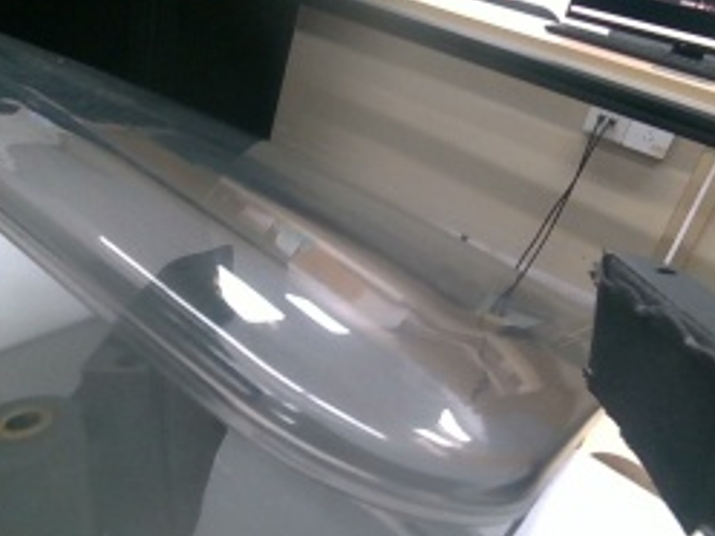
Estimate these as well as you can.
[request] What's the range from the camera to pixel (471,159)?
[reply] 1.47m
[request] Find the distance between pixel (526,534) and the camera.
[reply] 0.26m
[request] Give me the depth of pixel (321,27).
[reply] 1.59m
